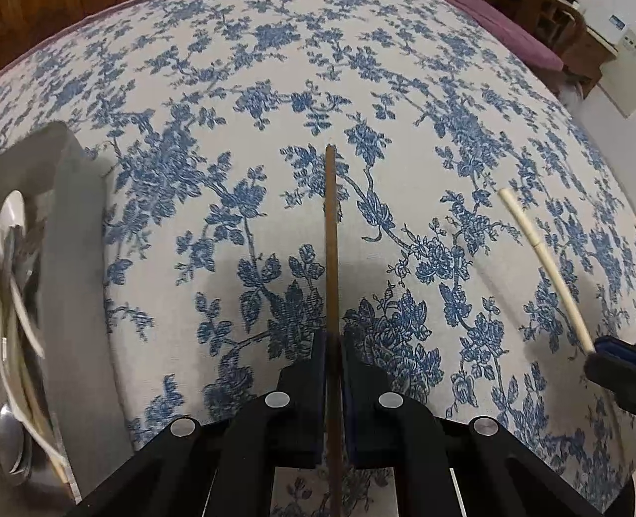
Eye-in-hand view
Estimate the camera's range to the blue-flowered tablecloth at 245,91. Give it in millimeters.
201 mm

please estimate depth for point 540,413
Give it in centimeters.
12.8 cm

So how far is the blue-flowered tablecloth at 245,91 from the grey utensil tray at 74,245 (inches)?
6.3 in

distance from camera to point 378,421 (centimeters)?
7.2 cm

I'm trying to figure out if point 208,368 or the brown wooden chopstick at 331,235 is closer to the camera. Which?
Point 208,368

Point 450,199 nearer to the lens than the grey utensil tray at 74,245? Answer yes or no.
No

